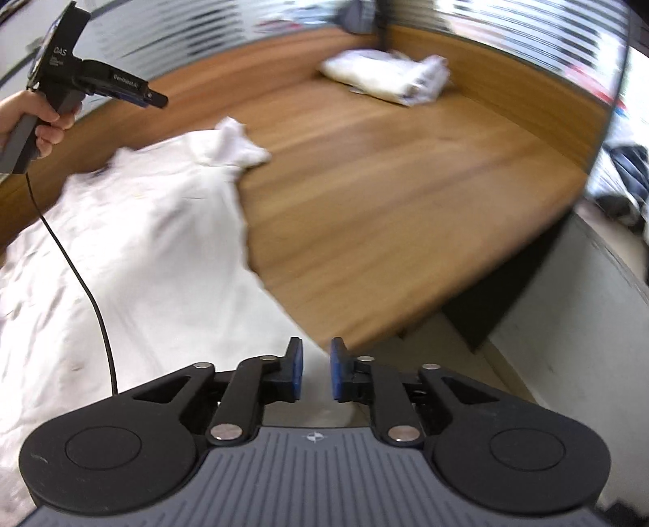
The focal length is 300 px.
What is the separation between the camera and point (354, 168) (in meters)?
0.354

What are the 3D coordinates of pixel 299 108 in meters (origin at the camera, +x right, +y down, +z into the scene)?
(-0.022, -0.300, 0.492)

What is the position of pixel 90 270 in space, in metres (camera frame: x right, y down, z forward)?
(-0.278, -0.003, 0.306)

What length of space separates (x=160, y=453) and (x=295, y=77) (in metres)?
0.725

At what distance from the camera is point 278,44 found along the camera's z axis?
520 mm

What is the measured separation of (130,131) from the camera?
500 millimetres

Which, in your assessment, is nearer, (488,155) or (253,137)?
(488,155)

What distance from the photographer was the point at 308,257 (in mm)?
279

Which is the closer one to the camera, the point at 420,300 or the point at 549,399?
the point at 420,300

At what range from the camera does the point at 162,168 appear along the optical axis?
0.428 m

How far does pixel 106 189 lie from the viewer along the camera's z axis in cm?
42.3

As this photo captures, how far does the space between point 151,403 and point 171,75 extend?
0.647 meters

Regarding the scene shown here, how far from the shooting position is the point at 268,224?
0.313 meters

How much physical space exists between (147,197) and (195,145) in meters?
0.137

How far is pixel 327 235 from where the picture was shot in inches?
11.50

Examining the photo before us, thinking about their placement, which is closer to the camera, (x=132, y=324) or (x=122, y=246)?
(x=132, y=324)

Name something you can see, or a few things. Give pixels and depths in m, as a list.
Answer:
- wooden table (385,202): 0.310 m
- white garment (141,235): 0.329 m

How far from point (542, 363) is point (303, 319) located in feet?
2.655
